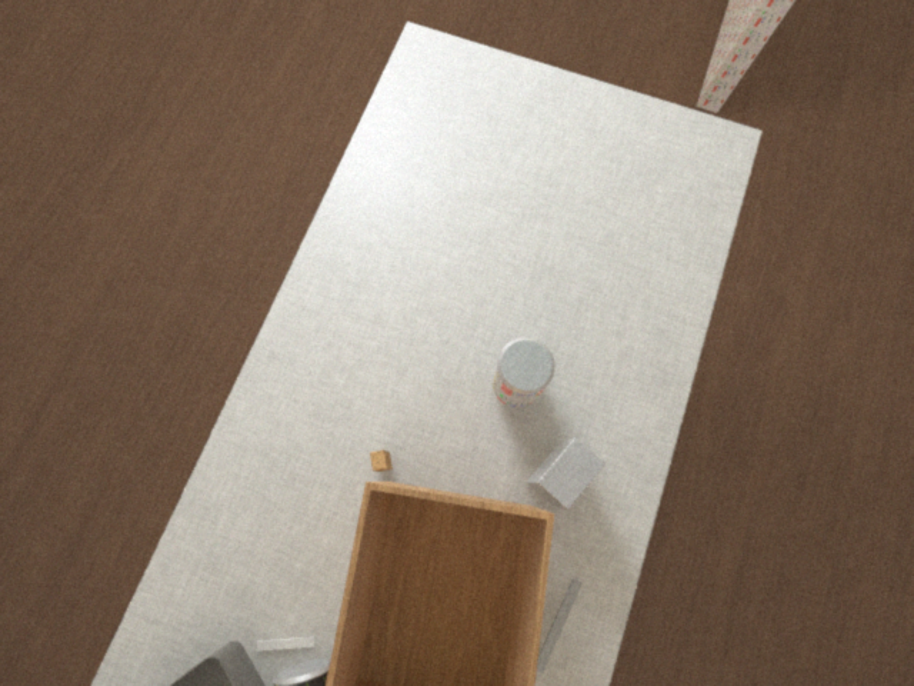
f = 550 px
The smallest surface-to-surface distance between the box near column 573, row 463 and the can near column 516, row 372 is 6 centimetres.
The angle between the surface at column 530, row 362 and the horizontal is 0°.
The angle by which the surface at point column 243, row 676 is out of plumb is 0°.
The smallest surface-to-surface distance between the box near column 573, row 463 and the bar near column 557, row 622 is 9 centimetres.
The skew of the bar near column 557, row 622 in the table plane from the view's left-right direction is 62°.
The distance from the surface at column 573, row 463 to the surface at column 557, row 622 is 21 centimetres.
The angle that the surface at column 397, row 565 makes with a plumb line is 90°.
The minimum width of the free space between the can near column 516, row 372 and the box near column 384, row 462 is 16 centimetres.
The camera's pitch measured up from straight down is 14°.
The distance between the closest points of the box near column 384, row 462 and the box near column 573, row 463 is 17 centimetres.
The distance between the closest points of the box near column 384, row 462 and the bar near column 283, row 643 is 21 centimetres.
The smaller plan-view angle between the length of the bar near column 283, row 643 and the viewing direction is 88°.
